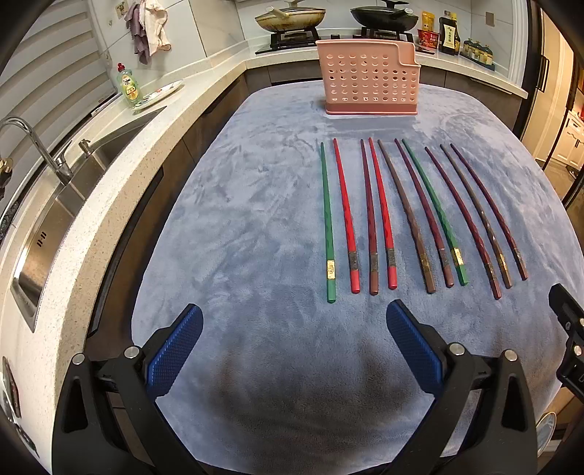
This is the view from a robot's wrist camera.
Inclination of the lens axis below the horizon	55°
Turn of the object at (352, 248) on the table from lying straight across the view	87°
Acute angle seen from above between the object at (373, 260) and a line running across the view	81°
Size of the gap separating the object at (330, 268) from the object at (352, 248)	1.3 cm
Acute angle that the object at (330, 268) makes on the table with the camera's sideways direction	88°
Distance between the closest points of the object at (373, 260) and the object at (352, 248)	1.0 cm
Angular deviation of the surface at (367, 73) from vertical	0°
